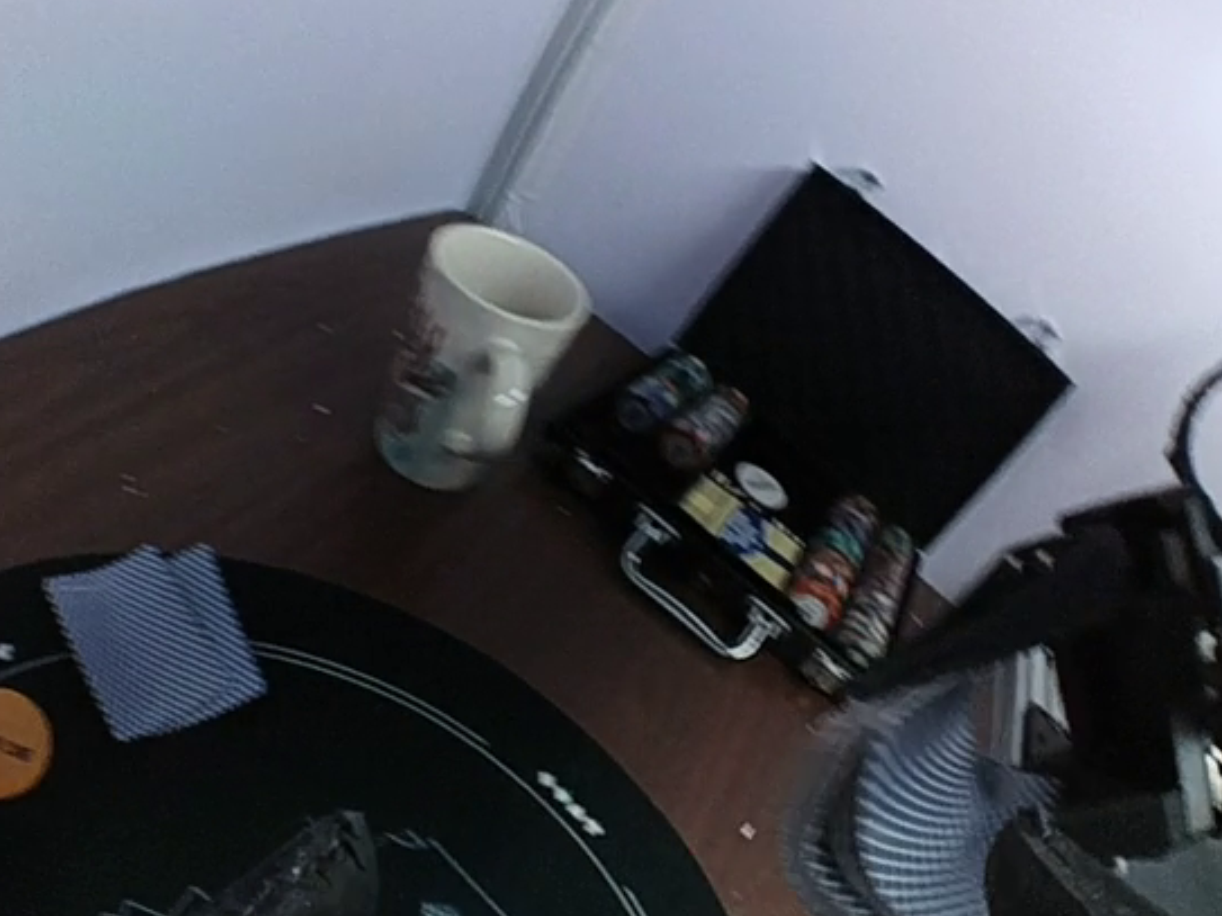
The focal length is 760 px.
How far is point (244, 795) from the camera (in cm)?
26.2
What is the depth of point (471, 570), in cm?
42.0
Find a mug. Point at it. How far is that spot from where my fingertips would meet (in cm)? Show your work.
Where the fingertips would meet: pixel (680, 869), depth ≈ 9.3 cm
Mug: pixel (475, 340), depth ≈ 37.0 cm
Forward = object depth − fingertip depth = 37.0 − 9.3 = 27.7 cm
Right of the fingertips ≈ -10.1 cm
Down from the fingertips ≈ -12.4 cm
Distance = √(forward² + right² + down²) = √(27.7² + (-10.1)² + (-12.4)²) = 32.0 cm
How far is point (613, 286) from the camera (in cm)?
76.1
